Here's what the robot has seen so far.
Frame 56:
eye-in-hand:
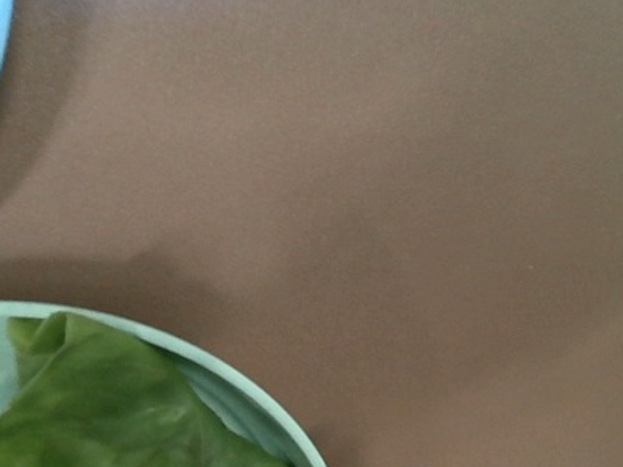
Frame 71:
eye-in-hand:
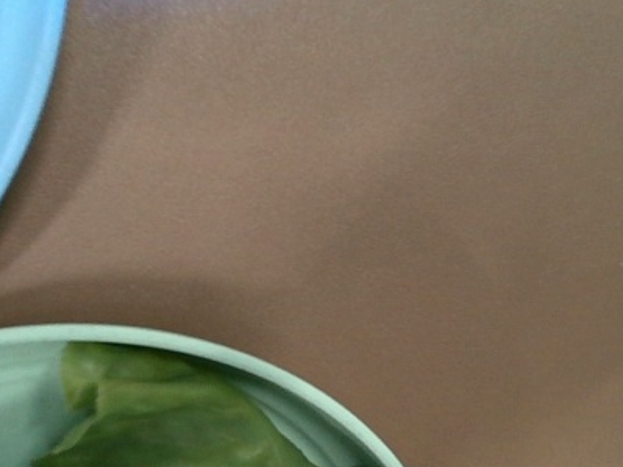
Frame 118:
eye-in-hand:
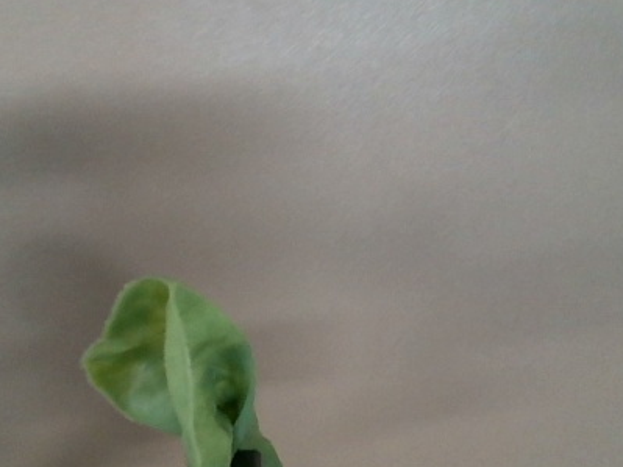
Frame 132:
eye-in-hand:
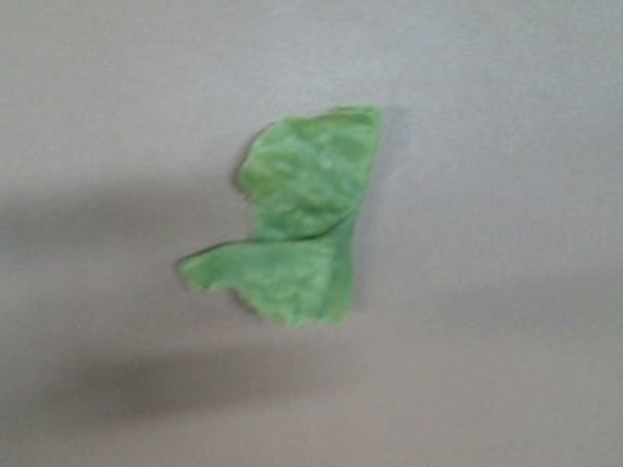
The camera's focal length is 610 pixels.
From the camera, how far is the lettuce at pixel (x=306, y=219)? about 12.1 in
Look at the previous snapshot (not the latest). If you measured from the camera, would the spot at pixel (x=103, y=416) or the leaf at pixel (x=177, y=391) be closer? the leaf at pixel (x=177, y=391)
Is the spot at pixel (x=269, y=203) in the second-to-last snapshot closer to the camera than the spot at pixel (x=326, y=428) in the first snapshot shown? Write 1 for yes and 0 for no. 0
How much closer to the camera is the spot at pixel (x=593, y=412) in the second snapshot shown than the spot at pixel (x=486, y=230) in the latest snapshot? 5.1 in
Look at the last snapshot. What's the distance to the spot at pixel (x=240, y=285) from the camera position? about 11.9 in
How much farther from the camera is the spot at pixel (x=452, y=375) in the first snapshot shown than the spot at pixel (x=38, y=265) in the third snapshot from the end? 2.7 in
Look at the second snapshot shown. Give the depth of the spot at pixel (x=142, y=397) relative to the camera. about 5.0 in
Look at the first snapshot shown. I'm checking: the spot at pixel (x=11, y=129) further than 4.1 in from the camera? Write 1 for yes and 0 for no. 1
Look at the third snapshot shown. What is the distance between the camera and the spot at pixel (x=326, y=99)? about 8.9 in
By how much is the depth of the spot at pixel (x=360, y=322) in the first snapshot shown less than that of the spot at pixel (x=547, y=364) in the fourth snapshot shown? 5.9 in
